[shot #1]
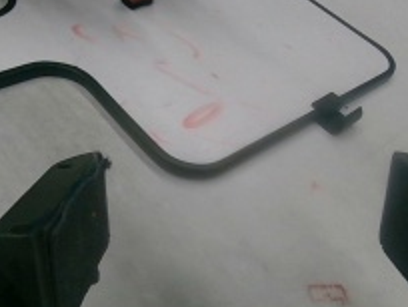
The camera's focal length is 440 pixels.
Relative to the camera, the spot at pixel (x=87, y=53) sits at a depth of 19.3cm.
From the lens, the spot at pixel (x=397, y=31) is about 27.8cm away.
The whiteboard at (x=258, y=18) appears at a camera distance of 24.3cm.
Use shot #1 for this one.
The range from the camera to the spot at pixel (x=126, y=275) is 13.2cm.
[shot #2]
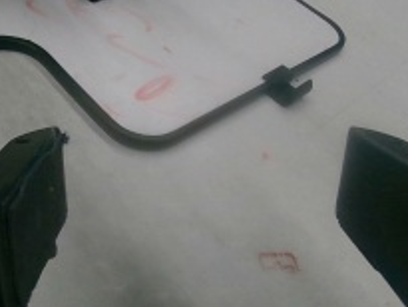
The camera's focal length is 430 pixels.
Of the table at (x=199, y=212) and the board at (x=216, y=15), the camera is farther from the board.
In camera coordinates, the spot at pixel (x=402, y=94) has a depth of 23.6cm.
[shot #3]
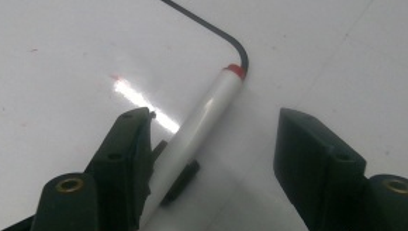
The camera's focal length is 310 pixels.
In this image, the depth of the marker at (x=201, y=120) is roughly 13.0cm.
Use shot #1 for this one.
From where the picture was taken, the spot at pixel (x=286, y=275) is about 14.4cm away.
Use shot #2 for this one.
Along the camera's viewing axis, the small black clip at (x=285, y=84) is 20.4cm out.
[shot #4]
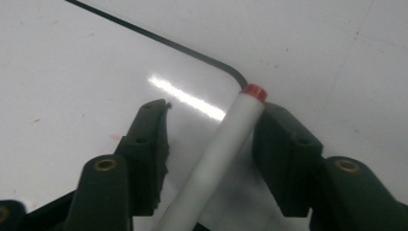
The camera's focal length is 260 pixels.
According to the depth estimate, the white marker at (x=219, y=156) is 8.6cm from the camera.
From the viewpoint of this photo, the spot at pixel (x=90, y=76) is 13.0cm away.
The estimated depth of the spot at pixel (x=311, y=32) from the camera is 13.5cm.
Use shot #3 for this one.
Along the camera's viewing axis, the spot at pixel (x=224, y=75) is 14.2cm out.
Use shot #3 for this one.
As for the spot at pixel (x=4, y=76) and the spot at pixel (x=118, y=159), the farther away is the spot at pixel (x=4, y=76).
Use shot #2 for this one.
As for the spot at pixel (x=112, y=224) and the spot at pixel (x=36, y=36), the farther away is the spot at pixel (x=36, y=36).
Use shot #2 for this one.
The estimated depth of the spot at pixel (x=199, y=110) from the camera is 17.9cm.
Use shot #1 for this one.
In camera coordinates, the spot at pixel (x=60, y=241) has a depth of 6.9cm.
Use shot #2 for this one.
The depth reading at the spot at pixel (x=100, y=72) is 17.7cm.
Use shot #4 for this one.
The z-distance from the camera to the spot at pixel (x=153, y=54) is 13.3cm.
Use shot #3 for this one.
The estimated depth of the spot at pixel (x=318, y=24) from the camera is 17.4cm.
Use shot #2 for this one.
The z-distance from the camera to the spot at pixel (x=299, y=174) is 17.8cm.
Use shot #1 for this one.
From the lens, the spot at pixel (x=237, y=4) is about 24.9cm away.
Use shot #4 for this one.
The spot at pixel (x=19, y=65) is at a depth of 13.8cm.
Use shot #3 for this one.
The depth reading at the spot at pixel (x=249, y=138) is 13.3cm.
